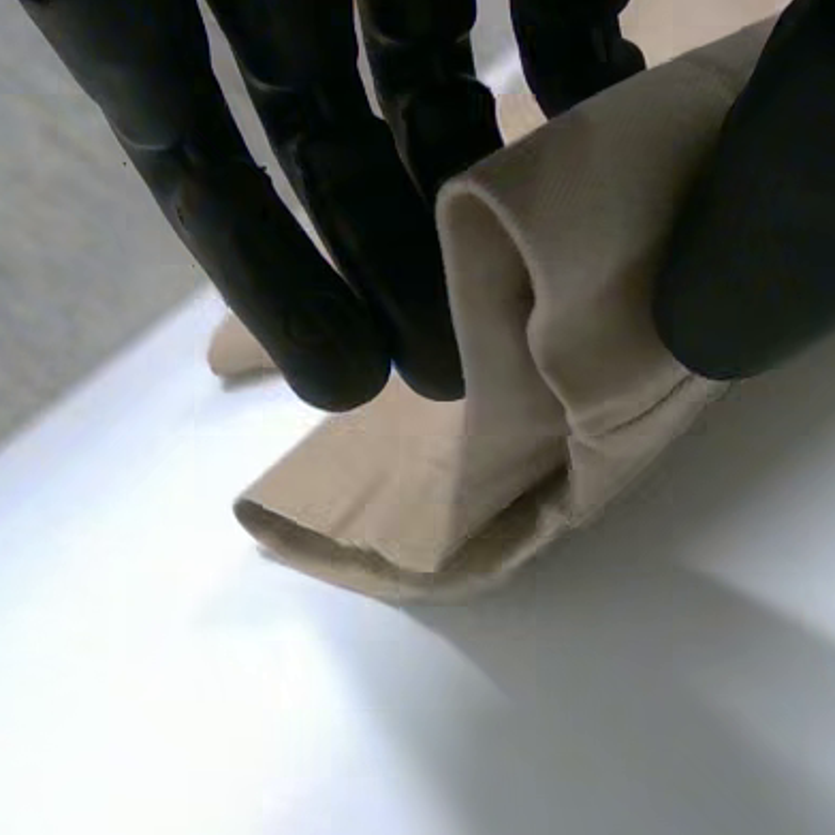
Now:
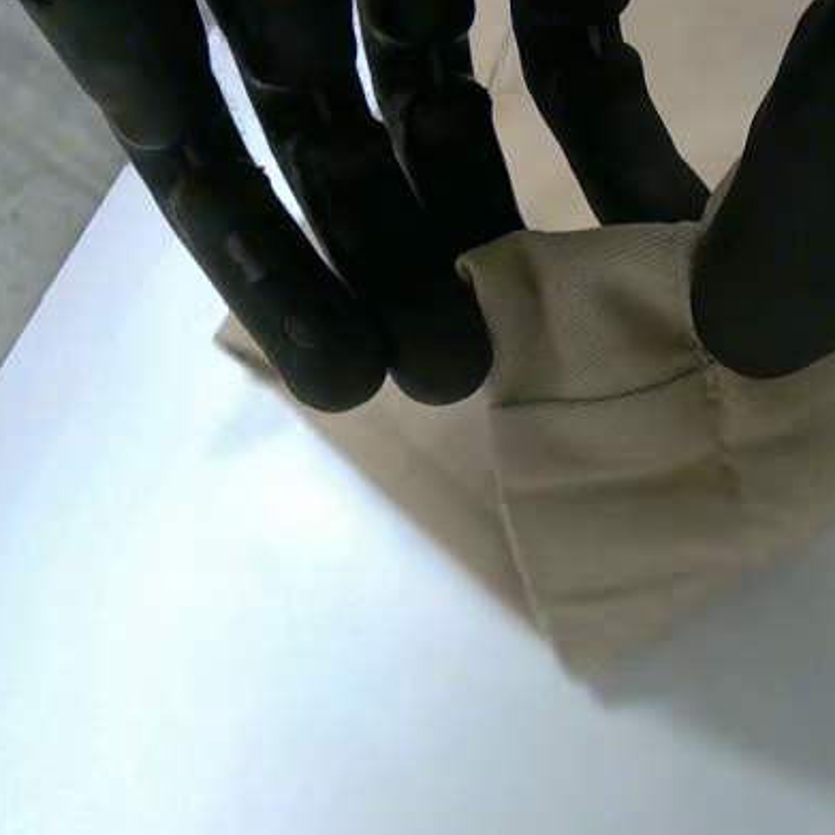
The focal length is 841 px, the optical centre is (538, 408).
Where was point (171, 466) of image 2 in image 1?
[252, 417]
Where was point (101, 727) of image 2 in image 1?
[125, 577]
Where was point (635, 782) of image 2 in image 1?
[437, 701]
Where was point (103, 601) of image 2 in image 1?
[165, 495]
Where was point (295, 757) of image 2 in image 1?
[240, 629]
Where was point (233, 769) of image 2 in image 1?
[197, 627]
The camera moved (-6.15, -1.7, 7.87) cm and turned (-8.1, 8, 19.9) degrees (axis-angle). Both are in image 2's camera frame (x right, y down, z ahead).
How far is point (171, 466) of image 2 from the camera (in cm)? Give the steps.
Match in image 1: (252, 417)
Lens distortion: small
With the camera's turn undone = (252, 417) rotated by (8.1, -8, -19.9) degrees = (117, 421)
Shift in x = 117 - 171 = -54 px
Pixels from centre = 117 - 538 = -421 px
Depth = (focal length × move right - pixels from centre × move ahead) / shift = (841 × (-6.15) - (-421) × 7.87) / (-54) = (-5172.15 - (-3313.27)) / (-54) = -1858.88 / (-54) = 34.4 cm
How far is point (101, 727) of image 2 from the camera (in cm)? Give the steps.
Match in image 1: (125, 577)
Lens distortion: small
With the camera's turn undone = (125, 577) rotated by (8.1, -8, -19.9) degrees = (54, 622)
Shift in y = 622 - 727 = -105 px
Pixels from centre = 622 - 408 = 214 px
Depth = (focal length × move down - pixels from centre × move ahead) / shift = (841 × (-1.7) - 214 × 7.87) / (-105) = (-1429.7 - 1684.18) / (-105) = -3113.88 / (-105) = 29.7 cm
